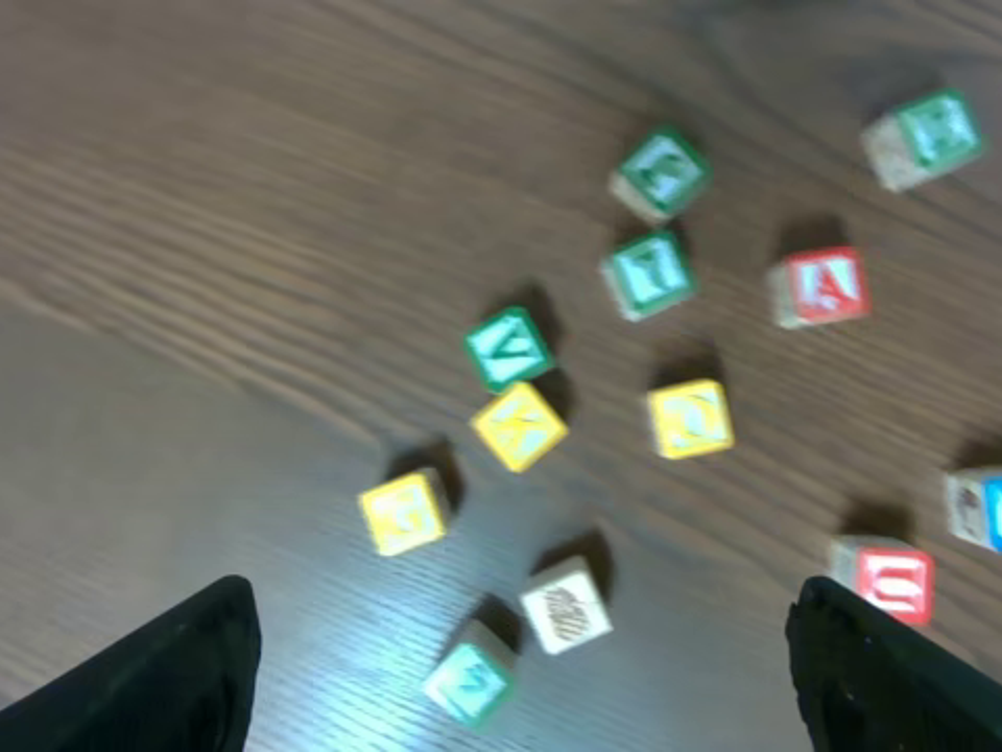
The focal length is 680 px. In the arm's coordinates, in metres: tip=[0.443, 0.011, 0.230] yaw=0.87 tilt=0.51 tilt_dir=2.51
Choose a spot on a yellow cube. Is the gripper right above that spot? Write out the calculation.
Yellow cube: pixel (520, 429)
Going straight down, the gripper lands at: (532, 472)
Error right in the image ≈ -0.005 m
Error up in the image ≈ 0.022 m
Image right, in the arm's axes = (cos(yaw), sin(yaw)) = (cos(0.87), sin(0.87)) = (0.645, 0.764)
Image up, in the arm's axes = (-sin(yaw), cos(yaw)) = (-0.764, 0.645)
Move = error right × image right + error up × image up = -0.005 × (0.645, 0.764) + 0.022 × (-0.764, 0.645) = (-0.020, 0.010) m
New position = tip + move = (0.443, 0.011) + (-0.020, 0.010) = (0.423, 0.021) m
Length of the move = √((-0.020)² + 0.010²) = 0.022 m
Lined up (within 0.02 m)? 0.022 ≥ 0.02, so no
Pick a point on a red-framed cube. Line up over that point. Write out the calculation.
Red-framed cube: pixel (817, 280)
Going straight down, the gripper lands at: (532, 472)
Error right in the image ≈ 0.123 m
Error up in the image ≈ 0.088 m
Image right, in the arm's axes = (cos(yaw), sin(yaw)) = (cos(0.87), sin(0.87)) = (0.645, 0.764)
Image up, in the arm's axes = (-sin(yaw), cos(yaw)) = (-0.764, 0.645)
Move = error right × image right + error up × image up = 0.123 × (0.645, 0.764) + 0.088 × (-0.764, 0.645) = (0.012, 0.151) m
New position = tip + move = (0.443, 0.011) + (0.012, 0.151) = (0.455, 0.162) m
Length of the move = √(0.012² + 0.151²) = 0.151 m
Already lined up (within 0.02 m)? 0.151 ≥ 0.02, so no
